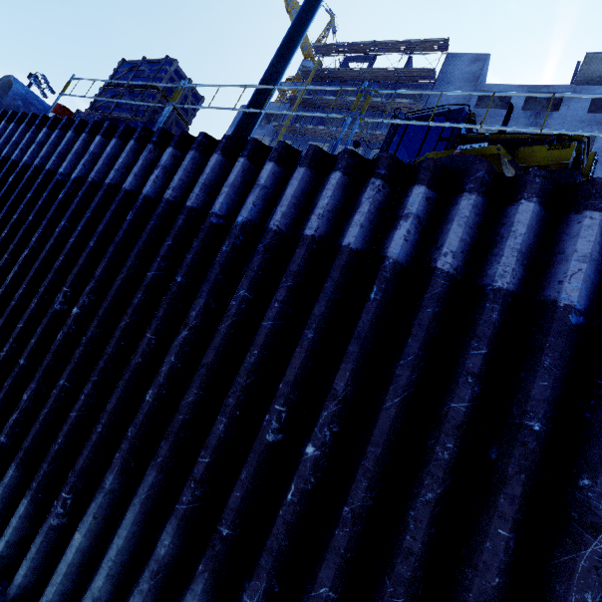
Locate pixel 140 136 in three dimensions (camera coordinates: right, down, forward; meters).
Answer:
(-2.81, -2.88, 5.58)

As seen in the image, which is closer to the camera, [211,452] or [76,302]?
[211,452]

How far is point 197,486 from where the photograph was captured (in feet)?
10.6

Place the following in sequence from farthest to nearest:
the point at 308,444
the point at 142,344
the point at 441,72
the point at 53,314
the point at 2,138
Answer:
the point at 441,72 > the point at 2,138 > the point at 53,314 > the point at 142,344 > the point at 308,444

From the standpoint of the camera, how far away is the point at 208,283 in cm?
397

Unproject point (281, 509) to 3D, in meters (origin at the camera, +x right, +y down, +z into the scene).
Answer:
(-0.17, 1.86, 2.88)

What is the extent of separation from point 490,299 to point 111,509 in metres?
4.50

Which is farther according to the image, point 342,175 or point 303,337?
point 342,175

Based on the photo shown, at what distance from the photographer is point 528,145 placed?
585cm

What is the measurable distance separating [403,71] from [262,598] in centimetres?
4152

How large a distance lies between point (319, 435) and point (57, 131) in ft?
26.1

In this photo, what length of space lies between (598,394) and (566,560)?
46.4 inches

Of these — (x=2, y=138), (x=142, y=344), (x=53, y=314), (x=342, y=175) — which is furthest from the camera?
(x=2, y=138)

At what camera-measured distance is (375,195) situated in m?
3.55

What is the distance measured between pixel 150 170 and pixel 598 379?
624 centimetres

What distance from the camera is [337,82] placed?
3760cm

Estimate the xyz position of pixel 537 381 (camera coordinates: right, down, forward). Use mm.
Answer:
(1870, 632, 2496)

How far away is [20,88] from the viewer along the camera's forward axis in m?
9.93

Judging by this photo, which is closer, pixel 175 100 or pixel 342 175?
pixel 342 175

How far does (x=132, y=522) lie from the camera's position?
335 cm

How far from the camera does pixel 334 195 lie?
3759 millimetres

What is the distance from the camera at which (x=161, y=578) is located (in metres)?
3.12

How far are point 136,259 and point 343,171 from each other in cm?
314
